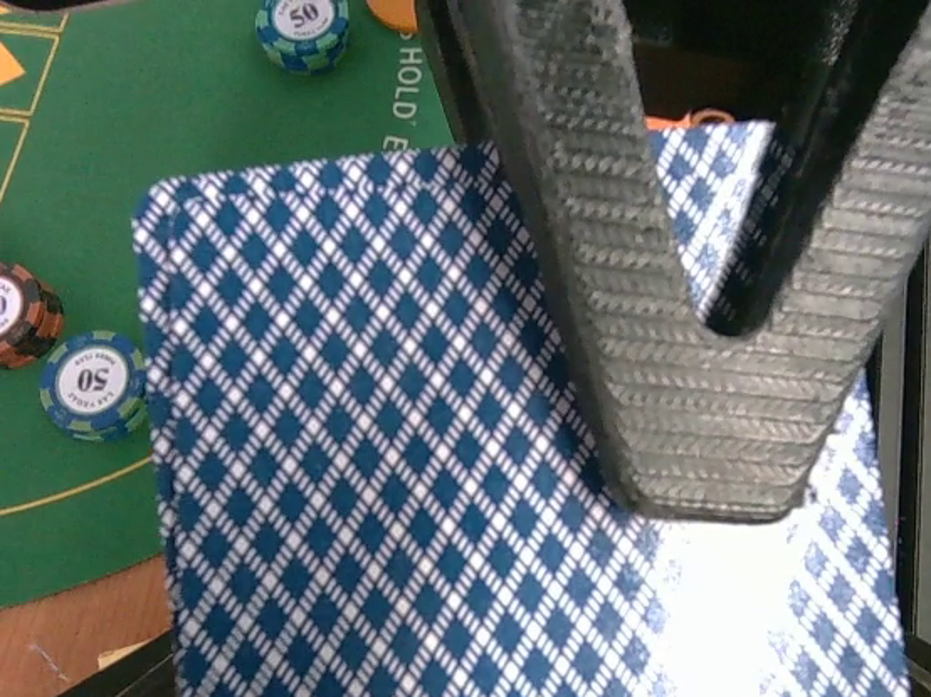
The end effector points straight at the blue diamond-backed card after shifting 0.009 metres left and 0.032 metres up.
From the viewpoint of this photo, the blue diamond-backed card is 0.055 metres away.
